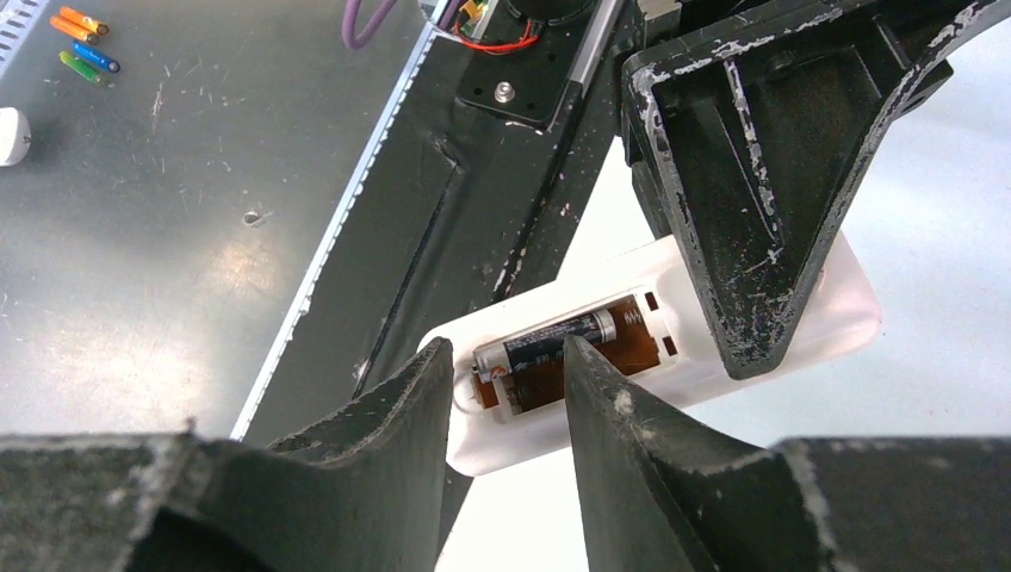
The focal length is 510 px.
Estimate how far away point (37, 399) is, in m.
0.359
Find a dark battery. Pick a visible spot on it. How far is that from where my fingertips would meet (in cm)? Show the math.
Where the fingertips would meet: at (507, 347), depth ≈ 14.9 cm
Dark battery: at (507, 356), depth ≈ 15.1 cm
Ahead = object depth − fingertip depth = 15.1 − 14.9 = 0.2 cm
Right of the fingertips ≈ 0.0 cm
Down from the fingertips ≈ 0.3 cm
Straight-line distance = √(ahead² + right² + down²) = √(0.2² + 0.0² + 0.3²) = 0.4 cm
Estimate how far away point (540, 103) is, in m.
0.353
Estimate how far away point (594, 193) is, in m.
0.341
